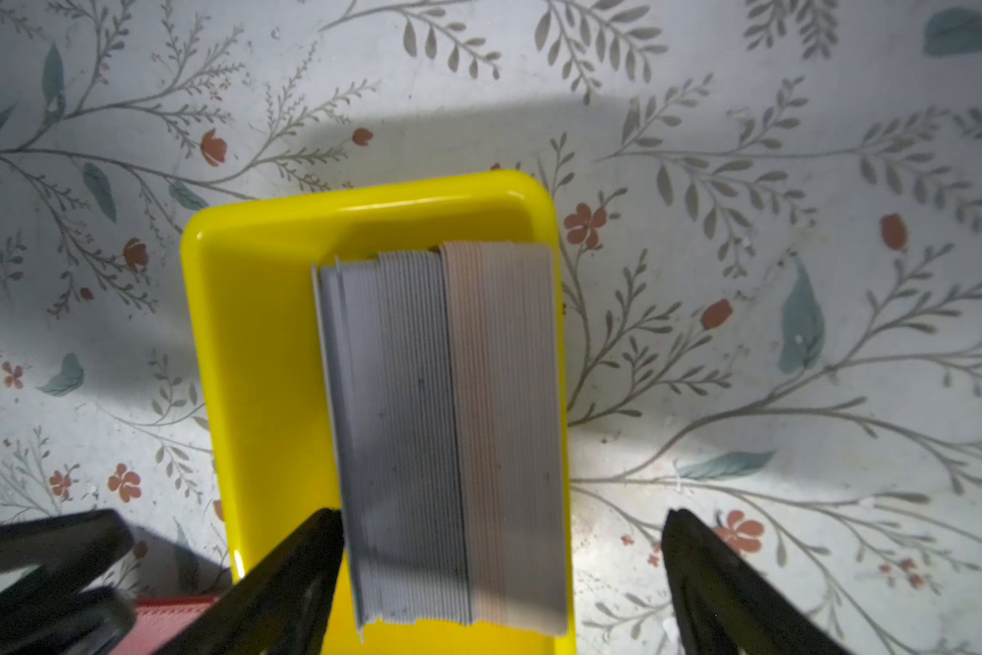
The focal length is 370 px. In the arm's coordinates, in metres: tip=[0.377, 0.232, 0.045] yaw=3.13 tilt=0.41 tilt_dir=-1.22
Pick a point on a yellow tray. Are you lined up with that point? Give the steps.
Yellow tray: at (252, 246)
Where the gripper would land: (525, 469)
Offset right in the picture ≈ -0.066 m
Offset up in the picture ≈ 0.068 m
Picture right, in the arm's axes = (cos(yaw), sin(yaw)) = (cos(3.13), sin(3.13)) = (-1.000, 0.012)
Picture up, in the arm's axes = (-sin(yaw), cos(yaw)) = (-0.012, -1.000)
Move = offset right × picture right + offset up × picture up = -0.066 × (-1.000, 0.012) + 0.068 × (-0.012, -1.000) = (0.065, -0.069) m
New position = tip + move = (0.377, 0.232) + (0.065, -0.069) = (0.442, 0.163) m
Distance to move = √(0.065² + (-0.069)²) = 0.095 m
Lined up (within 0.02 m)? 0.095 ≥ 0.02, so no
